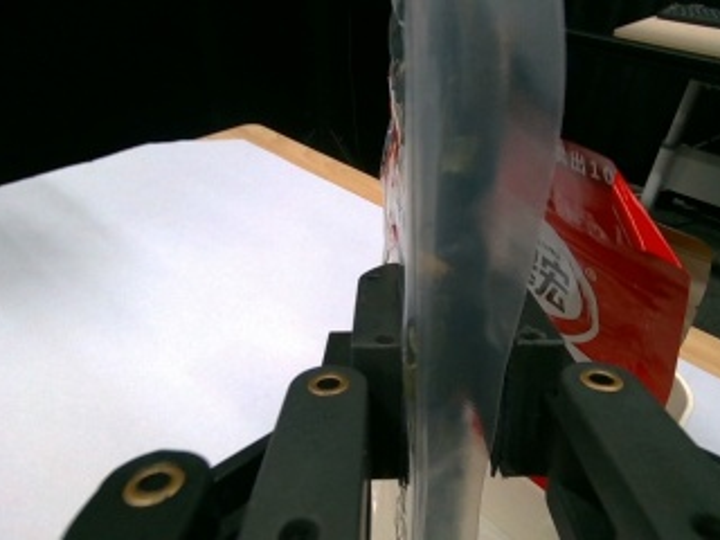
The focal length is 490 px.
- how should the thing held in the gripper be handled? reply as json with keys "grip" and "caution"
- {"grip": "gentle but steady, with the jaws on both flat sides", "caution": "don't squeeze too hard, the thin plastic could crease or tear"}
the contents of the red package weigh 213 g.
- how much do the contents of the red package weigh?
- they weigh 213 g.
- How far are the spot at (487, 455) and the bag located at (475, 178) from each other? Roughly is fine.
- 5 centimetres
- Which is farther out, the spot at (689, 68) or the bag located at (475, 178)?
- The spot at (689, 68)
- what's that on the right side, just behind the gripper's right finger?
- it's a shiny red package with white printed characters on it.
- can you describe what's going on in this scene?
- a black two-fingered gripper is holding a thin, translucent plastic package upright, seen edge-on. behind it is a table with wooden edges covered in a white sheet, and a red printed package sits off to the right. the background is mostly dark.
